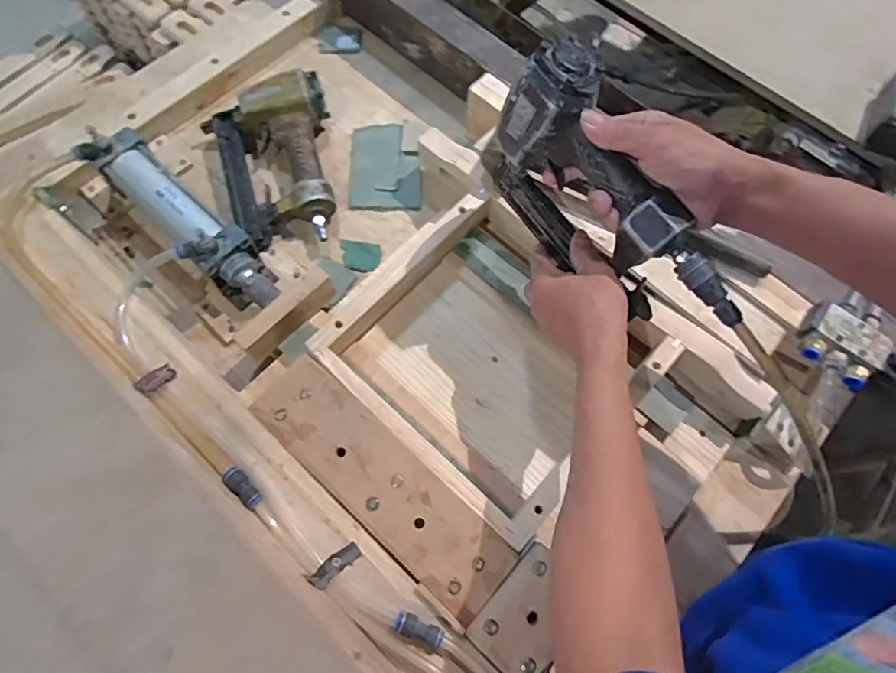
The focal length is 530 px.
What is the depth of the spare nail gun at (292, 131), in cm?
65.7
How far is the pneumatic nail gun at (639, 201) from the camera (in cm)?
47.0
